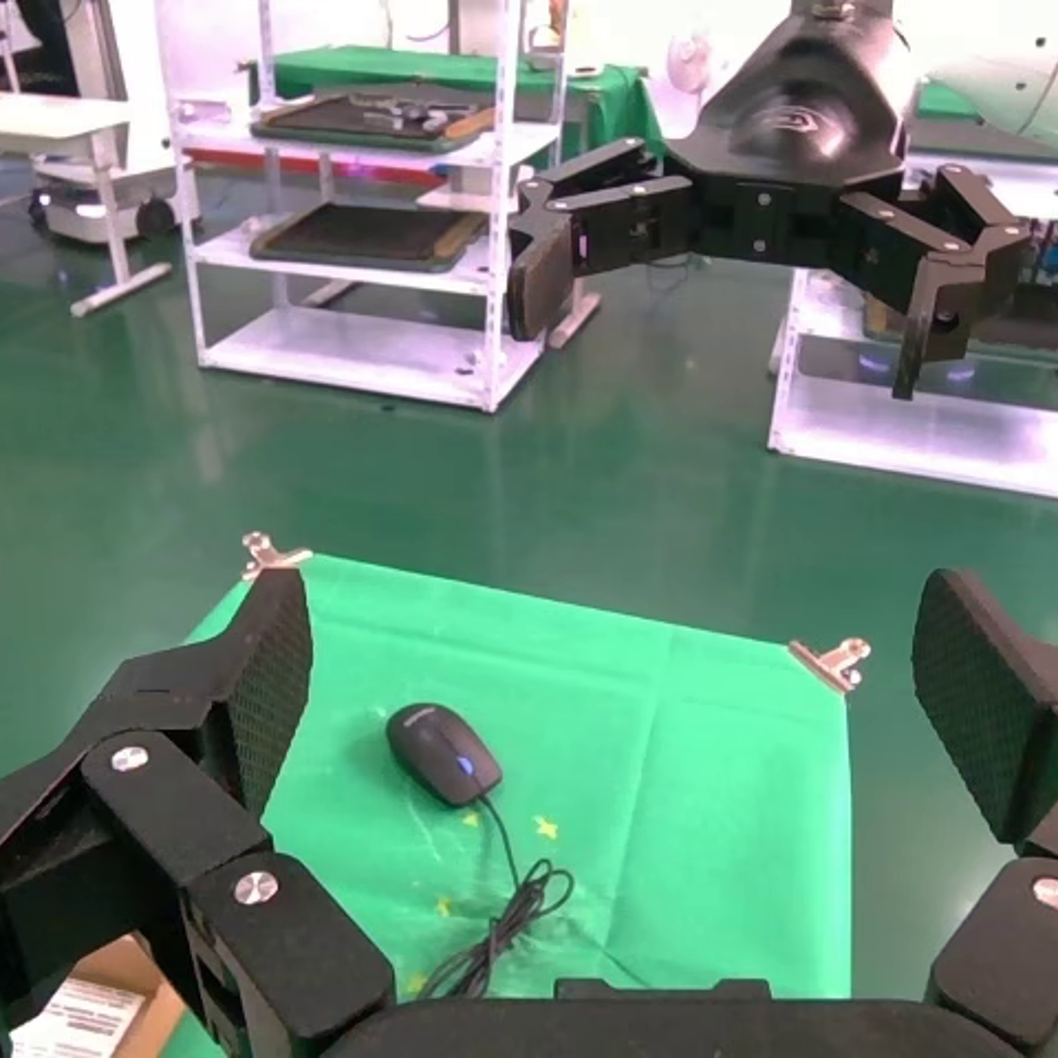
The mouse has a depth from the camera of 72.5 cm.
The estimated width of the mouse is 5.6 cm.
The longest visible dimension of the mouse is 9.2 cm.
